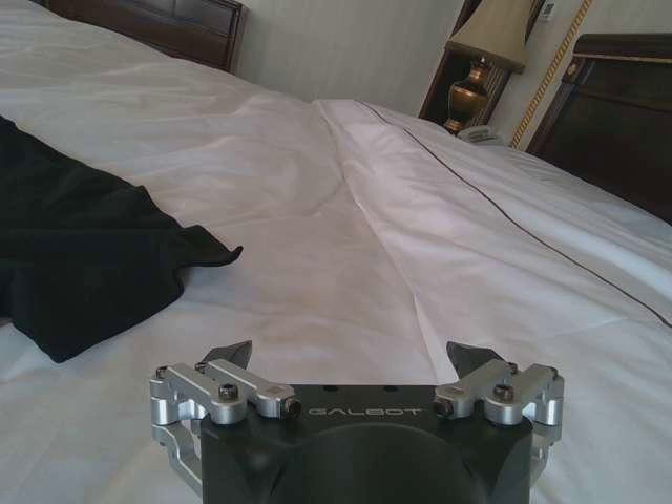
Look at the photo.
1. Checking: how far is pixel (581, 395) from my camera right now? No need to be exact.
About 266 mm from the camera.
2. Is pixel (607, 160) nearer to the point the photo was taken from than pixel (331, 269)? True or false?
false
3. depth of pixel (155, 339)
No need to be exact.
Looks like 270 mm.
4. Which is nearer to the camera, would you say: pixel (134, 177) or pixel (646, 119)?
Pixel (134, 177) is nearer.
